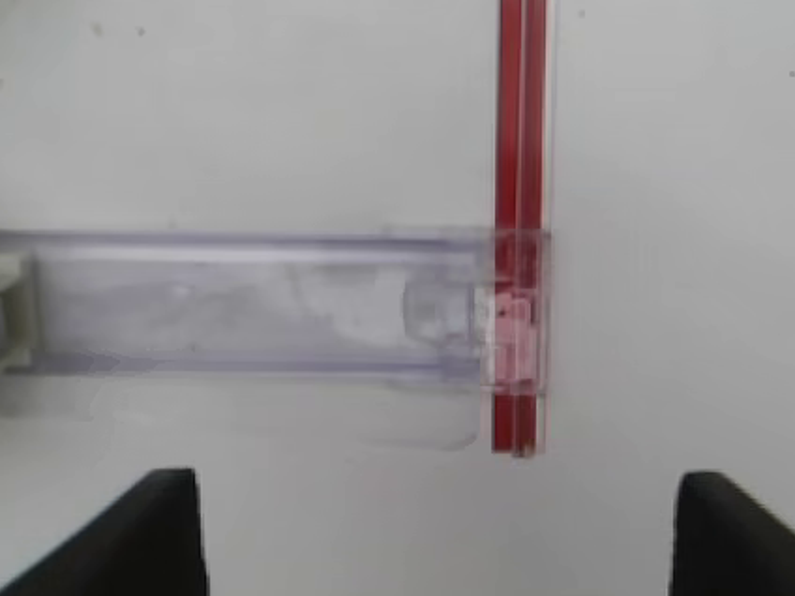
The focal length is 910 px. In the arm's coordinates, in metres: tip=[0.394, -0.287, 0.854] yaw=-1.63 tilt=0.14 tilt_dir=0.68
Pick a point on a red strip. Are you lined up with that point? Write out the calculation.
Red strip: at (524, 173)
Going straight down, the gripper lands at: (475, 324)
Error right in the image ≈ 0.009 m
Error up in the image ≈ 0.035 m
Image right, in the arm's axes = (cos(yaw), sin(yaw)) = (cos(-1.63), sin(-1.63)) = (-0.059, -0.998)
Image up, in the arm's axes = (-sin(yaw), cos(yaw)) = (0.998, -0.059)
Move = error right * image right + error up * image up = 0.009 * (-0.059, -0.998) + 0.035 * (0.998, -0.059) = (0.034, -0.011) m
Goal = tip + move = (0.394, -0.287) + (0.034, -0.011) = (0.428, -0.298) m
Length of the move = sqrt(0.034^2 + (-0.011)^2) = 0.036 m
Lined up (within 0.02 m)? 0.036 >= 0.02, so no
